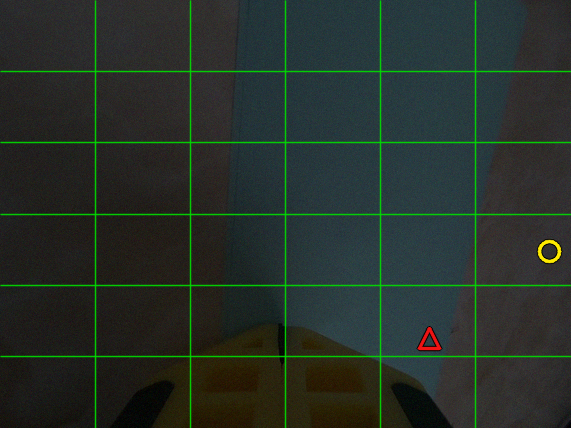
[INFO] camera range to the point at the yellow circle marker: 189 mm
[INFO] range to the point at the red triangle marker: 142 mm
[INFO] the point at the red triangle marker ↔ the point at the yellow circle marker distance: 102 mm
